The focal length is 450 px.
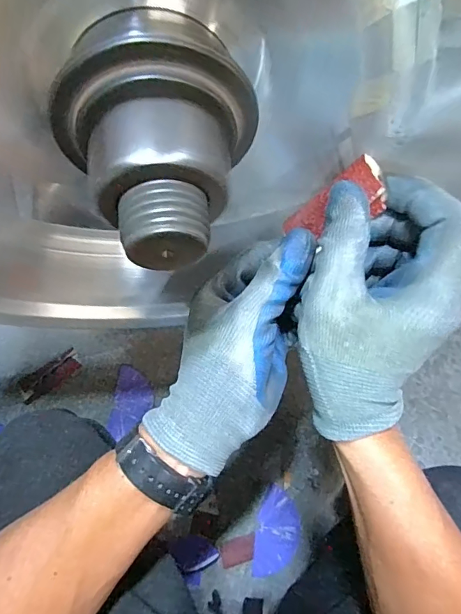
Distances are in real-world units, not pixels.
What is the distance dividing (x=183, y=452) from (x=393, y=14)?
1.539ft

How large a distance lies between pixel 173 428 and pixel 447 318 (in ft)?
0.55

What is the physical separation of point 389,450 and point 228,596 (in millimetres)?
580

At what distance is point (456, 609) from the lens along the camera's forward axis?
0.26m

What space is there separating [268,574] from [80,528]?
21.57 inches

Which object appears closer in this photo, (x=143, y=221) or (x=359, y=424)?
(x=143, y=221)

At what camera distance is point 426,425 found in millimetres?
822

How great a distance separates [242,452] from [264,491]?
0.07m

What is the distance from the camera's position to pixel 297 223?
0.957ft

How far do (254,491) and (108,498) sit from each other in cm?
54.6

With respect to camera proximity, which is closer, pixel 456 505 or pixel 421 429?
pixel 456 505

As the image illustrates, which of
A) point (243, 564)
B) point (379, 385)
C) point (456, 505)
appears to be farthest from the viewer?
point (243, 564)

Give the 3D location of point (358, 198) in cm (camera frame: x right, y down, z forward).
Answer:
(7.2, -6.1, 25.3)

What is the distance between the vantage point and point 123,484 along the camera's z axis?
279 millimetres

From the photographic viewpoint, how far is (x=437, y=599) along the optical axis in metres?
0.26

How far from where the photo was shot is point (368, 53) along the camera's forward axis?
476 mm

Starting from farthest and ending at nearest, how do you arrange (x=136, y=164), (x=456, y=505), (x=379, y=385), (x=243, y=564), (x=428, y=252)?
(x=243, y=564) → (x=456, y=505) → (x=379, y=385) → (x=428, y=252) → (x=136, y=164)

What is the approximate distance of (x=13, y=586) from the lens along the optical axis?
0.27m

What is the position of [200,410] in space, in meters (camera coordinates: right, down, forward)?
(-0.018, 0.063, 0.272)

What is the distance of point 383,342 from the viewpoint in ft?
0.78

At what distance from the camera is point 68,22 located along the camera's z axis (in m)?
0.18

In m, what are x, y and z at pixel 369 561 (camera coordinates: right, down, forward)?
(0.089, 0.163, 0.287)
